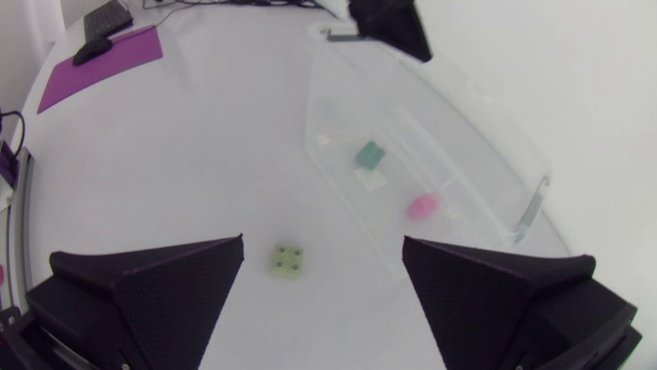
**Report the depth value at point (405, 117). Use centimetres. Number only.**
17.9

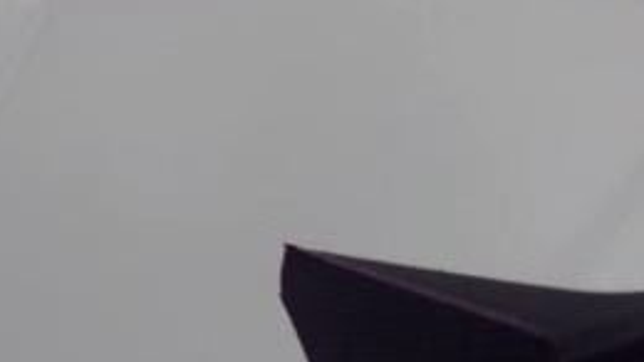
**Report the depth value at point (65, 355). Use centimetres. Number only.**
25.4

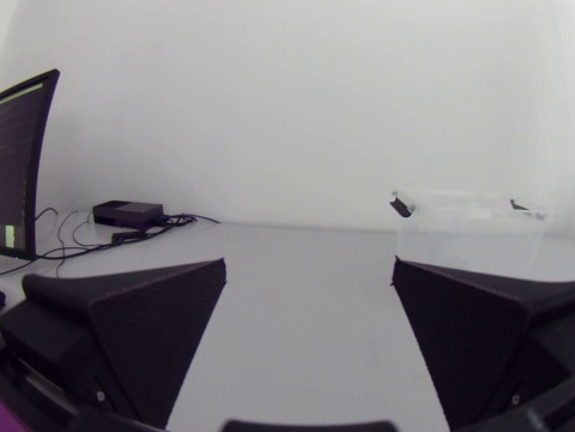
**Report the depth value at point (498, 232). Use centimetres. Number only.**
31.9

